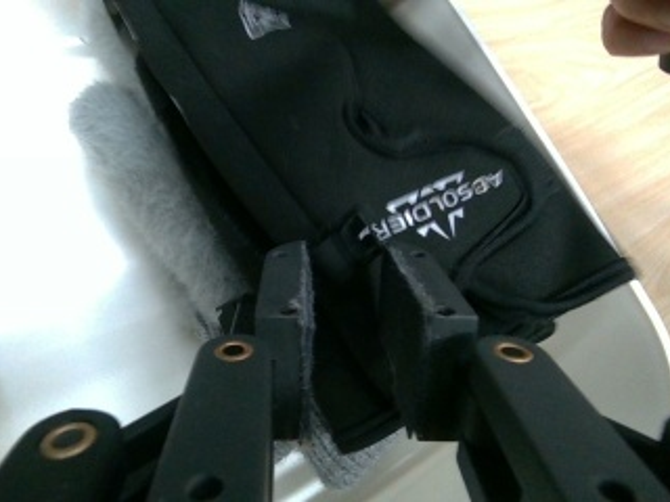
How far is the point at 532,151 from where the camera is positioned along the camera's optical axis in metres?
0.155

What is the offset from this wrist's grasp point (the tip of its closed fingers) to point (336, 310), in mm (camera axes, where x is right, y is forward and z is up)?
(-2, 3, -8)

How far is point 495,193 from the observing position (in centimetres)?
14.6

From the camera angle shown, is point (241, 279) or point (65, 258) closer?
point (241, 279)

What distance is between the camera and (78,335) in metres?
0.168

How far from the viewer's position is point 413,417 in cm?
8.2

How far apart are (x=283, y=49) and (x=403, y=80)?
43 mm

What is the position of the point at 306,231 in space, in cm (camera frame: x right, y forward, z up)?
(-0.8, 12.5, 0.5)

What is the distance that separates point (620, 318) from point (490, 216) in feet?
0.194

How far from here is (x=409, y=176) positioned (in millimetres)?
144

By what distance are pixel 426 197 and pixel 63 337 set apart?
14.2 centimetres

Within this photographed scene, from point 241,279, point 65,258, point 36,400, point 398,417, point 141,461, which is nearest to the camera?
point 141,461

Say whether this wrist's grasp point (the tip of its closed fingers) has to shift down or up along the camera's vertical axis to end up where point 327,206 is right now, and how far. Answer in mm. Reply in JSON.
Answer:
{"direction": "up", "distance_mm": 21}

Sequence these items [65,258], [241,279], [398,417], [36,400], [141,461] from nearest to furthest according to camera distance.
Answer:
[141,461] < [398,417] < [241,279] < [36,400] < [65,258]

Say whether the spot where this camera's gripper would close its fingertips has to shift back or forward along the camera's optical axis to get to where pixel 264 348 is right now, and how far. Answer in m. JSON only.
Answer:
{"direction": "back", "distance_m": 0.042}

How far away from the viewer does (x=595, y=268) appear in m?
0.142

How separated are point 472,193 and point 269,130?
67 mm

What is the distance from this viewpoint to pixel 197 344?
187mm

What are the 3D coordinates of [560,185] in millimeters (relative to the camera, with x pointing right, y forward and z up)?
(73, 152, 21)

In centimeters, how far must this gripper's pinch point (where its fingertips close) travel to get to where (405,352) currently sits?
3.2

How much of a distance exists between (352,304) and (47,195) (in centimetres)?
14.5

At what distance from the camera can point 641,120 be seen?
409 mm

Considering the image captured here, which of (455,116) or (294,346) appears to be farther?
(455,116)

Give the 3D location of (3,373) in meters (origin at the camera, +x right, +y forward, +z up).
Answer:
(-0.119, 0.154, -0.044)

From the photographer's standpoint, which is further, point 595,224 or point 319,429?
point 595,224

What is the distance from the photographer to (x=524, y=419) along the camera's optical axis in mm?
58
